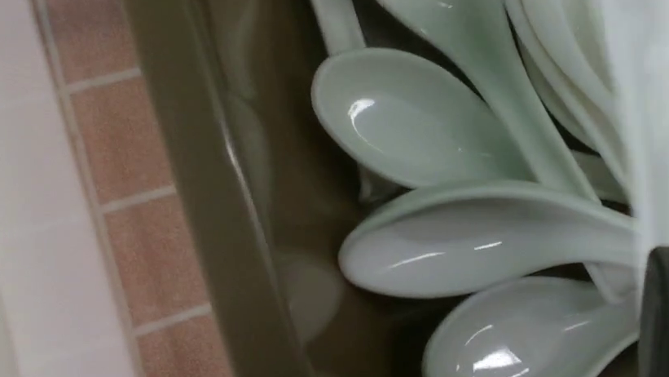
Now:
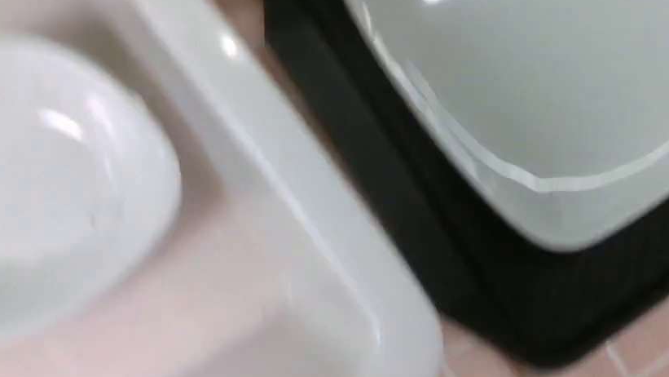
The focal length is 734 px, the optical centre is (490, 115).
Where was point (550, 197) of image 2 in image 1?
out of view
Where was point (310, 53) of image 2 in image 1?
out of view
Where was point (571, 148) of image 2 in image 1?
out of view
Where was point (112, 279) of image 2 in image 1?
out of view
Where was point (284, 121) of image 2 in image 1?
out of view
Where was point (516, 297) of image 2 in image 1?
out of view
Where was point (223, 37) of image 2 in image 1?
out of view
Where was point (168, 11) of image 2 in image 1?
out of view
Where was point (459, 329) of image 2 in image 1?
out of view
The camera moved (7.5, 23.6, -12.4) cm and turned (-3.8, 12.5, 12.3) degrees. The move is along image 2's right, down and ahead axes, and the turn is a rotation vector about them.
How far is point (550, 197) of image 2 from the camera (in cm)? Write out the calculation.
In image 1: out of view, so can't triangulate
Depth by eye ≈ 39.0 cm
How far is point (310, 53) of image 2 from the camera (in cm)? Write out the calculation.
In image 1: out of view, so can't triangulate
Depth by eye ≈ 36.2 cm
